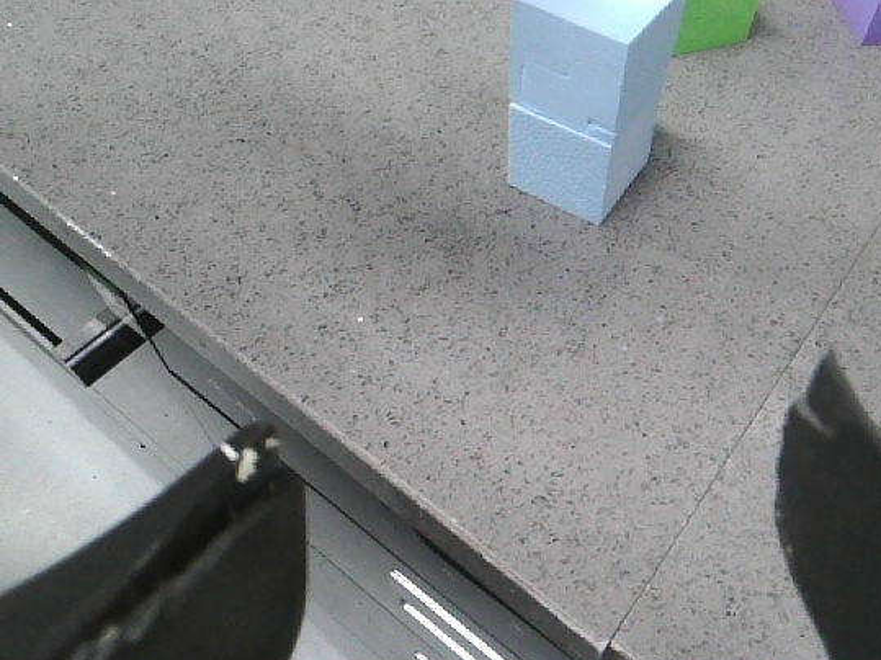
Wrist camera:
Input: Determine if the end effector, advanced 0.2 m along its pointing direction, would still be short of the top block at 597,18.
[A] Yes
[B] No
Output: A
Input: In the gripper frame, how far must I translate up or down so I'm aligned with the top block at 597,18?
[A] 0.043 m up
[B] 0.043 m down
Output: A
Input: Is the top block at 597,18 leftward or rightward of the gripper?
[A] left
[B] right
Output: B
